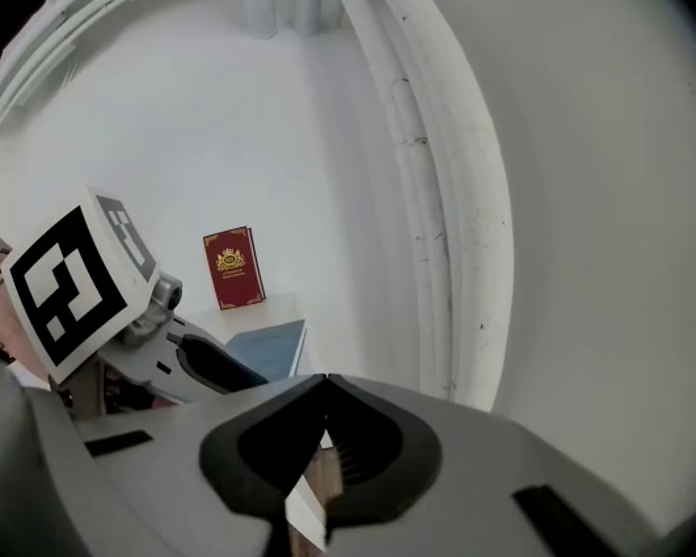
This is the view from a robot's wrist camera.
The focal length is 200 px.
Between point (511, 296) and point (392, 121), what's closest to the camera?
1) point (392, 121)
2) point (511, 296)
2) point (511, 296)

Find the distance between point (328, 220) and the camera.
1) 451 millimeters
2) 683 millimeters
2) 683 millimeters

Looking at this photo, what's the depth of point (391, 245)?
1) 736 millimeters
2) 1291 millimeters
1) 736 millimeters

